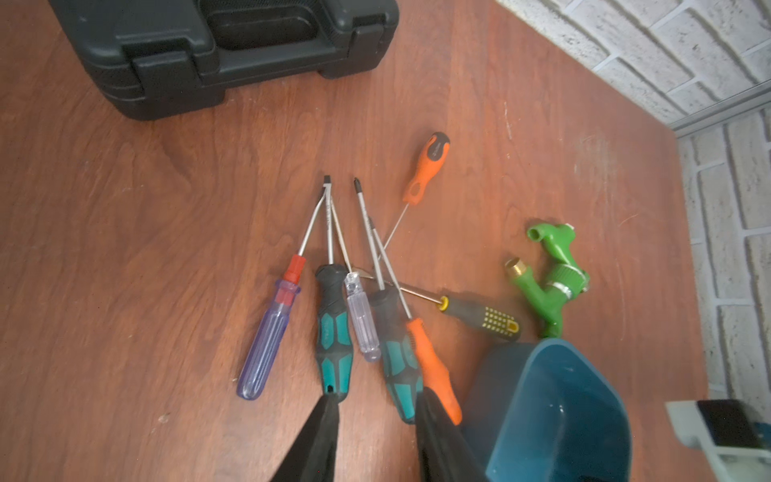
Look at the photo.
Q: Describe the move, relative to the hand, that would put the fingertips at the small orange-handled screwdriver near column 435, row 151.
A: 5.8cm to the right / 4.2cm up / 23.4cm forward
Q: From the TCP, which is closer: the black-and-yellow screwdriver near column 478, row 315 or the green plastic tap fitting near column 566, row 283?
A: The black-and-yellow screwdriver
